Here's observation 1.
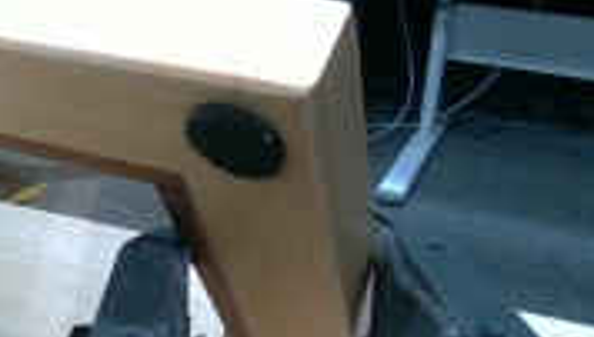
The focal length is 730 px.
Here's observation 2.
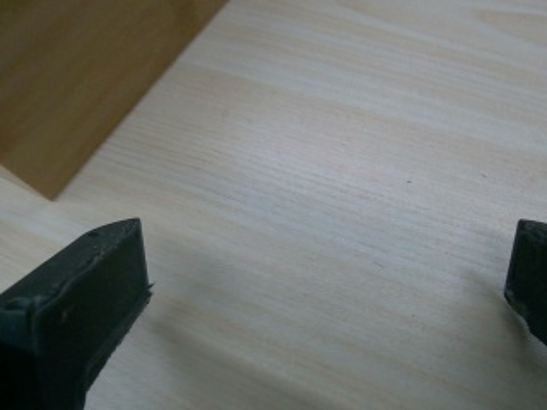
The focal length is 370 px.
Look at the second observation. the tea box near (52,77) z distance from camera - 0.108m.
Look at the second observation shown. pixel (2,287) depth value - 0.111m.
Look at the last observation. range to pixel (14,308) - 0.053m.
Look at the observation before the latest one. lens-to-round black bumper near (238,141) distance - 0.072m.
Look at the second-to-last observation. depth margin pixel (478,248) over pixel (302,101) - 1.614m.
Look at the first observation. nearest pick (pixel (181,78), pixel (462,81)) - Pixel (181,78).
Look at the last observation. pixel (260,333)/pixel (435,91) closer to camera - Pixel (260,333).
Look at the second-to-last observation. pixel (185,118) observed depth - 0.075m.
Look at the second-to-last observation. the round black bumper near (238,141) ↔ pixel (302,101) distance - 0.008m.
